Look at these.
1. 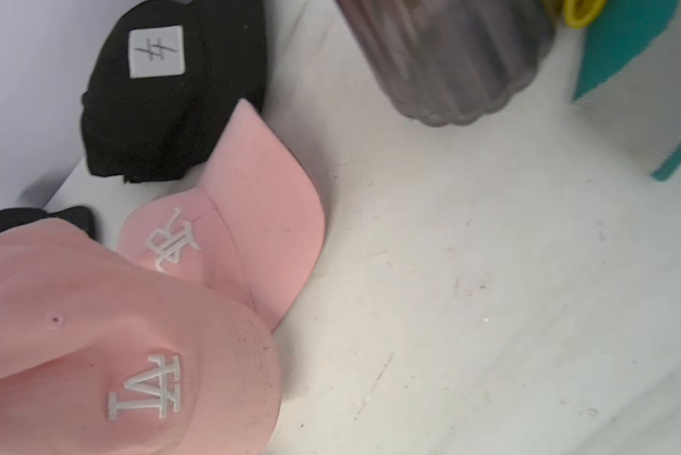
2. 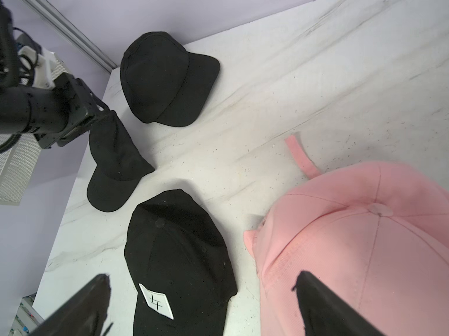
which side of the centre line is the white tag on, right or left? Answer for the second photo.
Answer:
Left.
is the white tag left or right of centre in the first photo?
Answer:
Left.
